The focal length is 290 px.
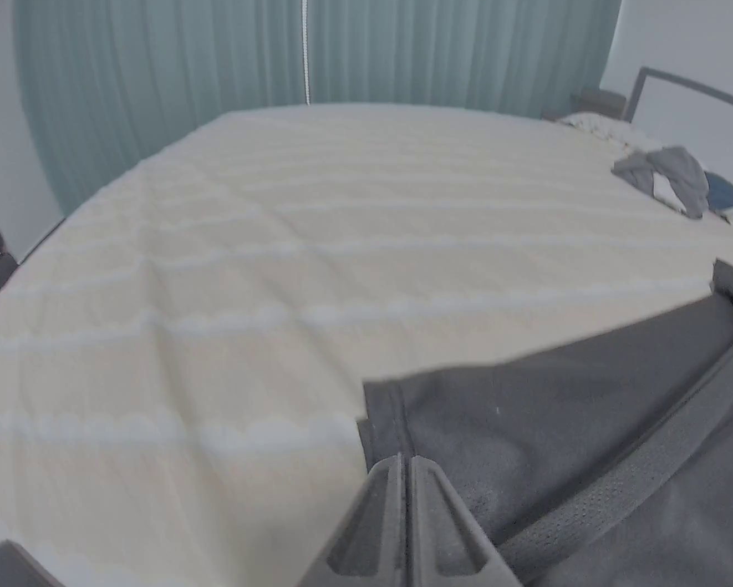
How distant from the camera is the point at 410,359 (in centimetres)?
15.3

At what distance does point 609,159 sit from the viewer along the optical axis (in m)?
0.625

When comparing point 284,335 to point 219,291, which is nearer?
point 284,335

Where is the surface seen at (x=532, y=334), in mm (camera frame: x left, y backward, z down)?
(-105, -163, 25)

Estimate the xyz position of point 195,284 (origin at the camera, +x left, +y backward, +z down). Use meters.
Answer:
(0.129, -0.204, -0.008)

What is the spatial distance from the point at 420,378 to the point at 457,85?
1.565m

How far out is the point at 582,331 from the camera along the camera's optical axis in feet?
0.535

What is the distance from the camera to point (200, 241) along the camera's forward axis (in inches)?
9.89

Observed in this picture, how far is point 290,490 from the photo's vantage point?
0.103 metres

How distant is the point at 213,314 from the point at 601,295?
11.56 inches

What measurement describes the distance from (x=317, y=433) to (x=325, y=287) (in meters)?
0.101

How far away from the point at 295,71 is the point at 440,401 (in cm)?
149.8

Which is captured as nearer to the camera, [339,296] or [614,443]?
[614,443]

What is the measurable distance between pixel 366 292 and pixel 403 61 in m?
1.422

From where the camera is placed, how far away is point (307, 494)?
4.03 inches

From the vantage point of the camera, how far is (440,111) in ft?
2.844

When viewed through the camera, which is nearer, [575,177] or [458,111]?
[575,177]

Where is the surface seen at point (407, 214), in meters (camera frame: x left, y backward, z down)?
(-0.039, -0.277, -0.077)

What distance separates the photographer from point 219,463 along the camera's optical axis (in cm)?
11.0

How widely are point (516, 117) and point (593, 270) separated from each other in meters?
1.106

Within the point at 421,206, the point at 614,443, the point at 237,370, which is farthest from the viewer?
the point at 421,206

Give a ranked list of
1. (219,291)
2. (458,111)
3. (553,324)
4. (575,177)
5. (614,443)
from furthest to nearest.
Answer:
(458,111), (575,177), (219,291), (553,324), (614,443)

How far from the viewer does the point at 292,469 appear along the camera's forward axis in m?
0.110
